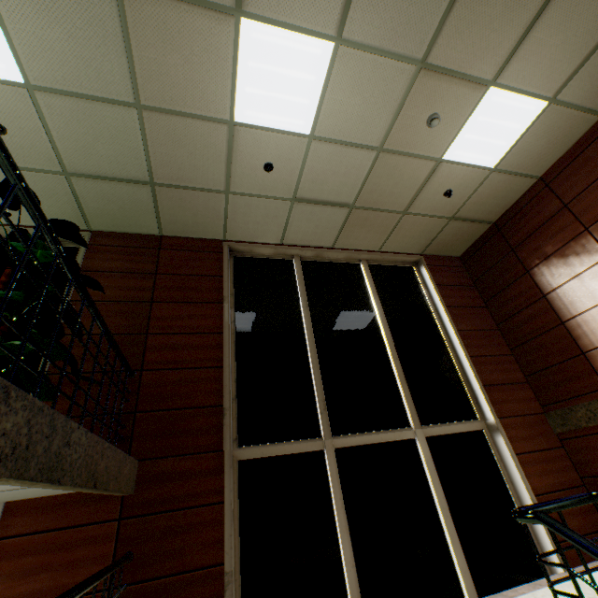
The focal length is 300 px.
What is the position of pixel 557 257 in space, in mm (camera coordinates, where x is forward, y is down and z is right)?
(4691, -652, 4054)

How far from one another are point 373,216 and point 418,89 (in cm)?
195

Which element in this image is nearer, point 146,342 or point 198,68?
point 198,68

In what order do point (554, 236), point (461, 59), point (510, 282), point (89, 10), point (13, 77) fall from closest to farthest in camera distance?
point (89, 10) → point (13, 77) → point (461, 59) → point (554, 236) → point (510, 282)

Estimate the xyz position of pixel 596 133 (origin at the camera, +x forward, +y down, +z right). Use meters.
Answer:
(4.24, -2.35, 4.22)

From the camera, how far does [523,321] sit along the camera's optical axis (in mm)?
5180

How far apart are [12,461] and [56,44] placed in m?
3.61

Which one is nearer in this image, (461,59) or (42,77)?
(42,77)

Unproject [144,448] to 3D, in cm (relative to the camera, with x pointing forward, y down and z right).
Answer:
(326, 163, -169)

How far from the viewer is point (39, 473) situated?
1329mm

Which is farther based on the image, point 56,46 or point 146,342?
point 146,342

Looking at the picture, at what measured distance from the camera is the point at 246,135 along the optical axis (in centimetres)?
372

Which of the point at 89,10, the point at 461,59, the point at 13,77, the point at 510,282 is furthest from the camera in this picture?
the point at 510,282

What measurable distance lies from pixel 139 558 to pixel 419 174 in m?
5.74

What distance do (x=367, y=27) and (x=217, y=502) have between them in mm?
5110

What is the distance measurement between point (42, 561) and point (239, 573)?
1.76 m

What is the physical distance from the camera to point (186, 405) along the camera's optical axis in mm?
3598

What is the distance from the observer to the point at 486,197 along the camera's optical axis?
5172 millimetres

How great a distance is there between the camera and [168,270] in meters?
4.57

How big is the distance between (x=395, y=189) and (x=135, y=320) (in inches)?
170

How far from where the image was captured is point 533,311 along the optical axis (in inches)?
198

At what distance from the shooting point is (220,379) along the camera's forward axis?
3863 millimetres

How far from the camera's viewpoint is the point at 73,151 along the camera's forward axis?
3.61m
